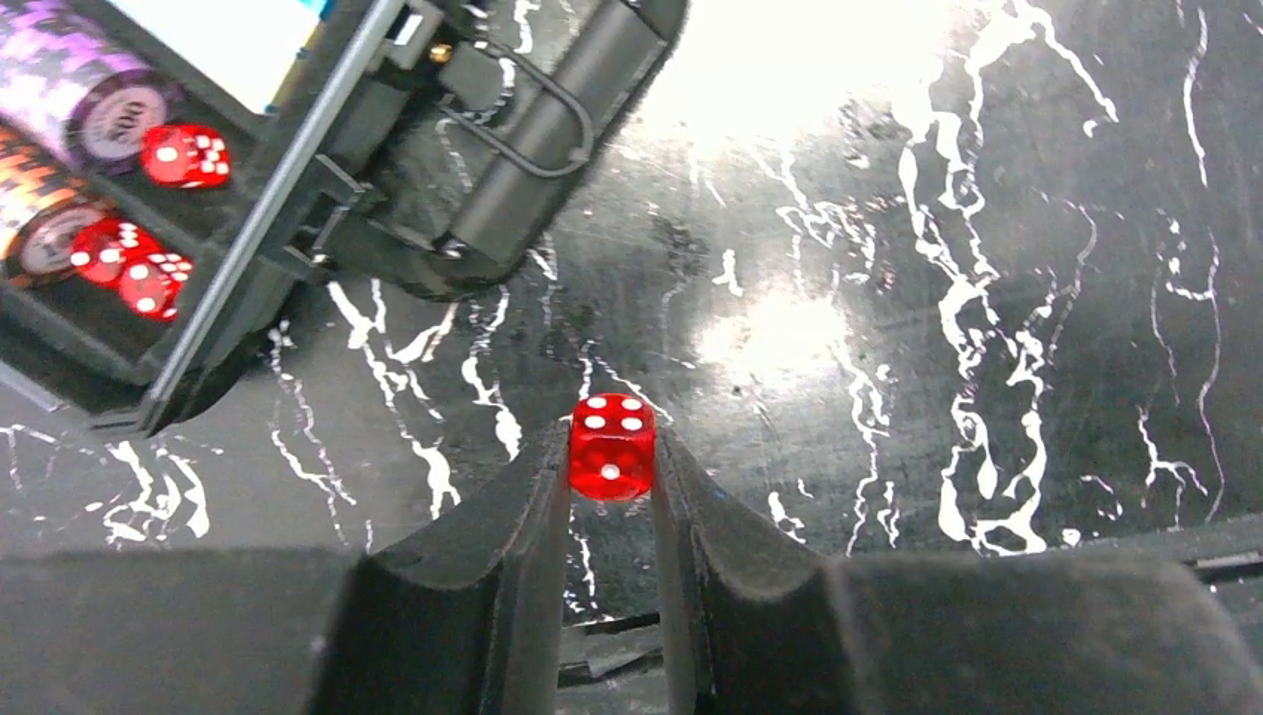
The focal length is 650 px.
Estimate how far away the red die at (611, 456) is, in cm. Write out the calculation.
True span ≈ 2.3 cm
Edges: (611, 393), (611, 499)
Span in the image = 499 - 393 = 106 px
Distance = focal length · true span / span in the image = 650 · 2.3 / 106 = 14.1 cm
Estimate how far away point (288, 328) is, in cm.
24.1
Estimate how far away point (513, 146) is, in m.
0.20
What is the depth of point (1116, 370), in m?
0.23
